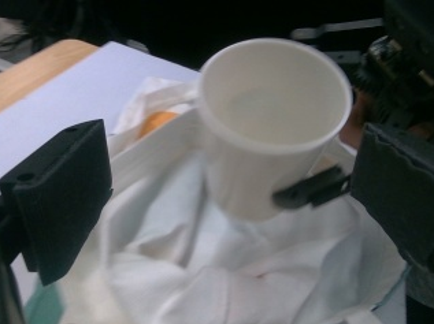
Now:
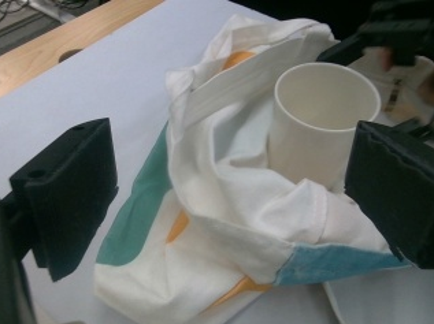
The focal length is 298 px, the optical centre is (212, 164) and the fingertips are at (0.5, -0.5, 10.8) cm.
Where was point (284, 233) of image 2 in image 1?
out of view
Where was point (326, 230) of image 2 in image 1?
[229, 320]
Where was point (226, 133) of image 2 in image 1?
[134, 212]
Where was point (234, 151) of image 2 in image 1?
[144, 232]
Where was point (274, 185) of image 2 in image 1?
[171, 279]
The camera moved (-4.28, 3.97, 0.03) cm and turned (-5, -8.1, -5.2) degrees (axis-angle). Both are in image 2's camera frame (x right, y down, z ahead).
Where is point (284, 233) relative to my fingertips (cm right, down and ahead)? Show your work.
Match in image 1: out of view, so can't triangulate
Depth ~ 17.4 cm
Right of the camera = (x - centre x) * depth / focal length = (284 - 212) * 17.4 / 298 = 4.2 cm
Down from the camera = (y - centre y) * depth / focal length = (233 - 164) * 17.4 / 298 = 4.0 cm
Offset = (right, down, depth) - fingertips = (4.2, 4.0, 17.4) - (0.5, -0.5, 10.8) = (3.7, 4.5, 6.6) cm
Between the fingers? no
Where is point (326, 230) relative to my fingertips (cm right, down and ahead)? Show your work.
Match in image 1: (229, 320)
Lens distortion: small
With the camera's turn undone = (229, 320) rotated by (5, 8.1, 5.2) degrees = (257, 293)
Parallax in x = 257 - 326 = -69 px
Pixels from centre = 257 - 212 = 45 px
Depth = (focal length * move right - pixels from centre * move ahead) / parallax = (298 * (-4.28) - 45 * 0.03) / (-69) = (-1275.44 - 1.35) / (-69) = -1276.79 / (-69) = 18.5 cm
Right of the camera = (x - centre x) * depth / focal length = (326 - 212) * 18.5 / 298 = 7.1 cm
Down from the camera = (y - centre y) * depth / focal length = (230 - 164) * 18.5 / 298 = 4.1 cm
Offset = (right, down, depth) - fingertips = (7.1, 4.1, 18.5) - (0.5, -0.5, 10.8) = (6.6, 4.6, 7.7) cm
Between the fingers? no
